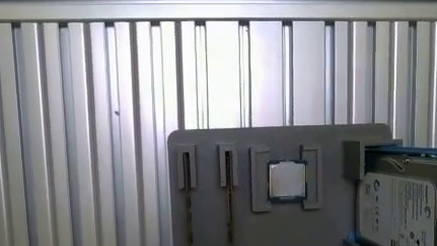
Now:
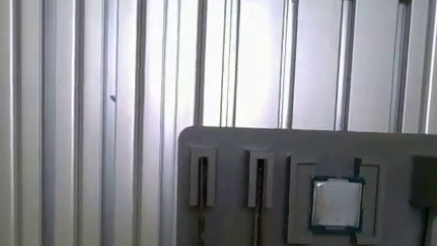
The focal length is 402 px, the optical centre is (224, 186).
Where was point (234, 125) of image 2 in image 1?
[208, 127]
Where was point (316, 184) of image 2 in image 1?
[271, 166]
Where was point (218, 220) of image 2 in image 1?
[201, 197]
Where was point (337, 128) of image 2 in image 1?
[285, 124]
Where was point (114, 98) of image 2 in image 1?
[117, 113]
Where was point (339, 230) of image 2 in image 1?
[290, 199]
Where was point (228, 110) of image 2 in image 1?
[203, 116]
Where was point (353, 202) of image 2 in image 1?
[299, 178]
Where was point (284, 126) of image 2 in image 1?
[246, 124]
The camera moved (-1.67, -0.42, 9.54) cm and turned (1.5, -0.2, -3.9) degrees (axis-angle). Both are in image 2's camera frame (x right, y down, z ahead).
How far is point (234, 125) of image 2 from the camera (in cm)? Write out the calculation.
In image 1: (208, 127)
Lens distortion: small
Corrected for the turn = (208, 127) rotated by (-1.5, 0.2, 3.9) degrees = (213, 137)
Shift in x = 213 - 234 = -21 px
Pixels from centre = 213 - 224 = -11 px
Depth = (focal length * move right - pixels from centre * move ahead) / shift = (402 * (-1.67) - (-11) * 9.54) / (-21) = (-671.34 - (-104.94)) / (-21) = -566.4 / (-21) = 27.0 cm
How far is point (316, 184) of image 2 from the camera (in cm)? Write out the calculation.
In image 1: (271, 166)
Lens distortion: small
Corrected for the turn = (271, 166) rotated by (-1.5, 0.2, 3.9) degrees = (273, 180)
Shift in x = 273 - 316 = -43 px
Pixels from centre = 273 - 224 = 49 px
Depth = (focal length * move right - pixels from centre * move ahead) / shift = (402 * (-1.67) - 49 * 9.54) / (-43) = (-671.34 - 467.46) / (-43) = -1138.8 / (-43) = 26.5 cm
